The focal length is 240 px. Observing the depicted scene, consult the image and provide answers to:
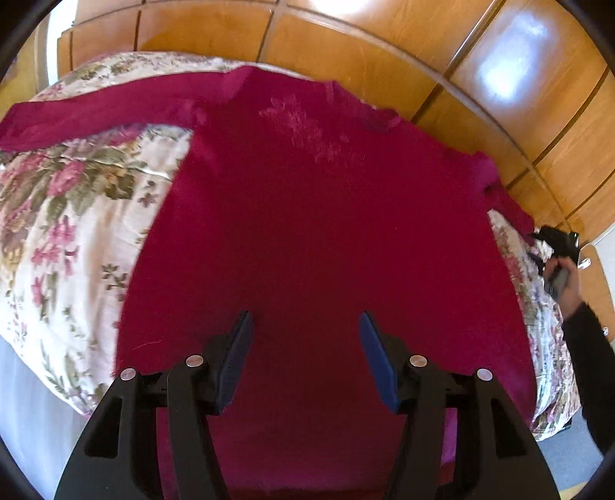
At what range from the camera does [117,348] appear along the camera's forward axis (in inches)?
3.53

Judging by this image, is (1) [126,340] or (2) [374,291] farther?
(2) [374,291]

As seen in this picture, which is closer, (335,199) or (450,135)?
(335,199)

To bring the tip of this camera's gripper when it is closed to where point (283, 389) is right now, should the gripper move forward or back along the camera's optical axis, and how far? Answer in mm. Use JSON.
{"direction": "back", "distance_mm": 19}

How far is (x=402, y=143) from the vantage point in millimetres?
294

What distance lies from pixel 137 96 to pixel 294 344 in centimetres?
33.1

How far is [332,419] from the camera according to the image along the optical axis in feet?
0.367

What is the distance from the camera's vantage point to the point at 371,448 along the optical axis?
108 millimetres

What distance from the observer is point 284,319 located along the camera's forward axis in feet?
0.430

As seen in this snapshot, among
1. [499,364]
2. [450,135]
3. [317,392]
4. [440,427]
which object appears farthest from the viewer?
[450,135]

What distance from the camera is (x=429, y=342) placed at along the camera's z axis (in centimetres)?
15.3

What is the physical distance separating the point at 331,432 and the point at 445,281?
162 millimetres

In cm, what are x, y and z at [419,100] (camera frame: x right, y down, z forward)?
(25.6, -36.5, 41.3)

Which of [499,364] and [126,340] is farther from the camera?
[499,364]

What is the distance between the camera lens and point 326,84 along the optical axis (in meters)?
0.294

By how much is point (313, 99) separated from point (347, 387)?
32.9cm

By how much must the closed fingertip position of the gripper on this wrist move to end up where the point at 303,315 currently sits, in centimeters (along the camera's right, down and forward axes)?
(-0.2, -0.2, 0.6)

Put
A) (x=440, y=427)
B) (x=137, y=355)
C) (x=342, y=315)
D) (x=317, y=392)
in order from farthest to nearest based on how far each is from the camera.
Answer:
(x=342, y=315), (x=317, y=392), (x=137, y=355), (x=440, y=427)

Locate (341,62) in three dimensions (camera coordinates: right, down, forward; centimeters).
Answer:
(7.2, -42.2, 37.6)

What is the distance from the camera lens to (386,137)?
28.8cm

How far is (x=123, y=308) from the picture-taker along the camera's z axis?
0.101 m

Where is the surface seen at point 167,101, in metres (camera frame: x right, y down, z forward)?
(-0.146, -0.165, 0.176)

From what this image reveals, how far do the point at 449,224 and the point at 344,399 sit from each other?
224mm

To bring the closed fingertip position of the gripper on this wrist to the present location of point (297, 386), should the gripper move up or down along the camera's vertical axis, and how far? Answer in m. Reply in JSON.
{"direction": "down", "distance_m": 0.033}

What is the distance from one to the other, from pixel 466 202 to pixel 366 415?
0.308 meters

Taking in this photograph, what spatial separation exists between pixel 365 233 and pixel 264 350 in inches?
4.65

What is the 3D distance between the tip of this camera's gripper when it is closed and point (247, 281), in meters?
0.041
